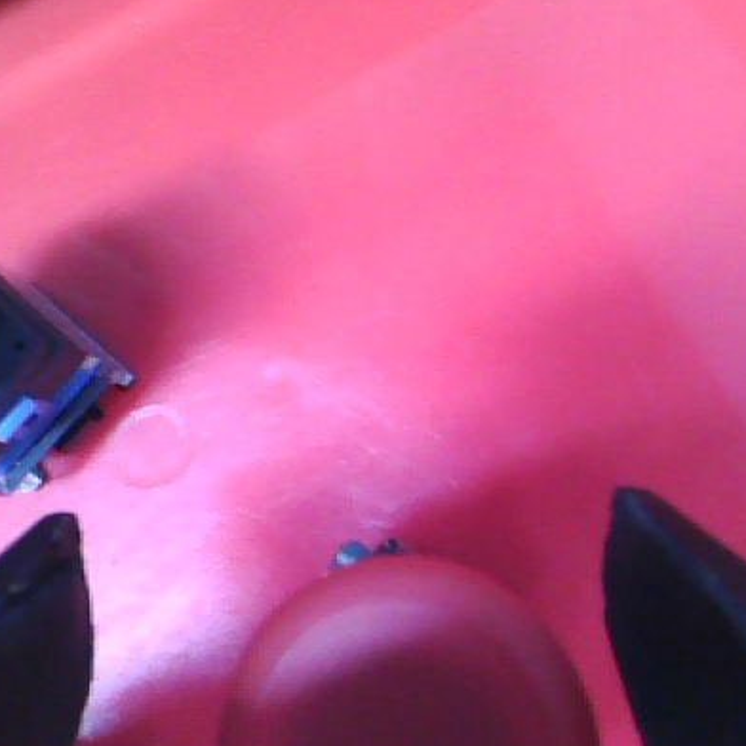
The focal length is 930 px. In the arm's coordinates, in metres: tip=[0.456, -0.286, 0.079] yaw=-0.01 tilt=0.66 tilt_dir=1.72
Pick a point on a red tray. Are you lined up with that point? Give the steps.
Red tray: at (533, 172)
Where the gripper would land if lowered vertically: (360, 576)
Error right in the picture: about 0.029 m
Error up in the picture: about 0.074 m
Picture right, in the arm's axes = (cos(yaw), sin(yaw)) = (cos(-0.01), sin(-0.01)) = (1.000, -0.010)
Picture up, in the arm's axes = (-sin(yaw), cos(yaw)) = (0.010, 1.000)
Move = error right * picture right + error up * picture up = 0.029 * (1.000, -0.010) + 0.074 * (0.010, 1.000) = (0.030, 0.074) m
Goal = tip + move = (0.456, -0.286) + (0.030, 0.074) = (0.486, -0.212) m
Distance to move = sqrt(0.030^2 + 0.074^2) = 0.080 m
Lined up (within 0.02 m)? 0.080 >= 0.02, so no
